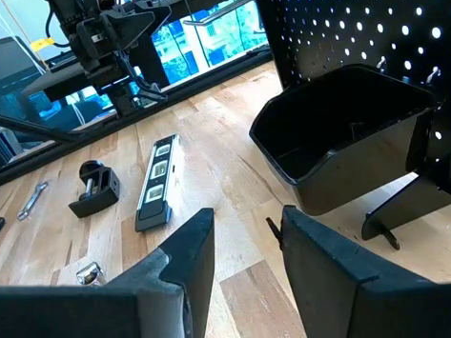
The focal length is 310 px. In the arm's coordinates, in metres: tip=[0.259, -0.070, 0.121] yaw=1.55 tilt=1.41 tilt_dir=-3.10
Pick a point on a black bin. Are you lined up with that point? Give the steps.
Black bin: at (338, 129)
Spot straight below the gripper: below the image
Error right in the image ≈ 0.078 m
Error up in the image ≈ 0.178 m
Image right, in the arm's axes = (cos(yaw), sin(yaw)) = (cos(1.55), sin(1.55)) = (0.021, 1.000)
Image up, in the arm's axes = (-sin(yaw), cos(yaw)) = (-1.000, 0.021)
Move = error right × image right + error up × image up = 0.078 × (0.021, 1.000) + 0.178 × (-1.000, 0.021) = (-0.176, 0.082) m
Goal = tip + move = (0.259, -0.070) + (-0.176, 0.082) = (0.083, 0.012) m
Length of the move = √((-0.176)² + 0.082²) = 0.194 m
Lined up (within 0.02 m)? 0.194 ≥ 0.02, so no
